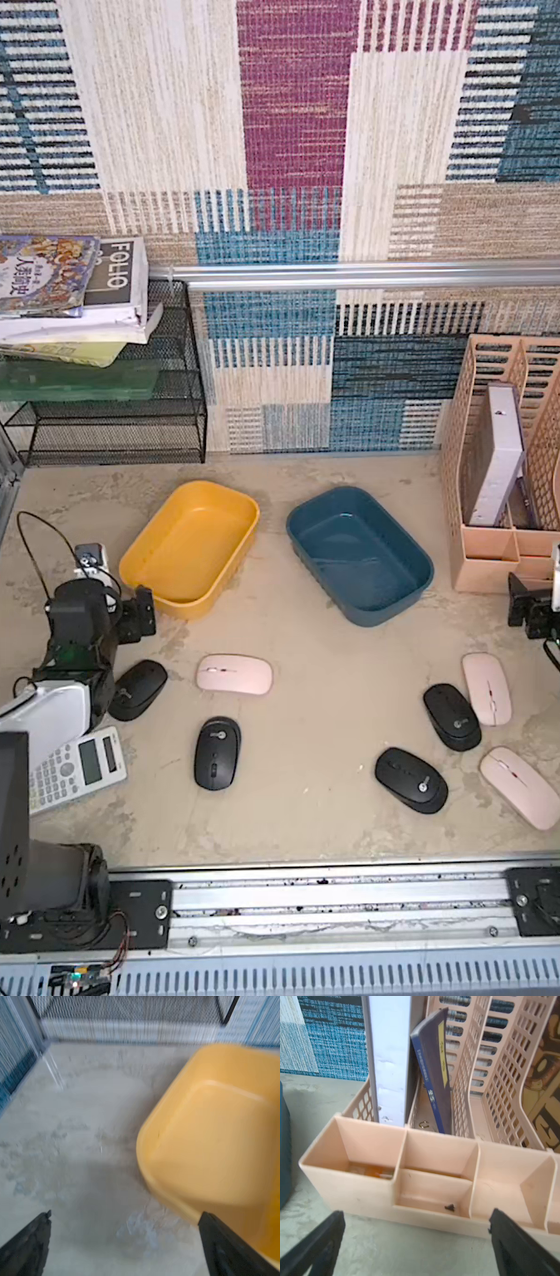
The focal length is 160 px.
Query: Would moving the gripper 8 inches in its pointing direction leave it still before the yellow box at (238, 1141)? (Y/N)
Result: N
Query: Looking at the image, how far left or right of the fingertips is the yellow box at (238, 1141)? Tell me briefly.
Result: Just about 5.9 inches to the right.
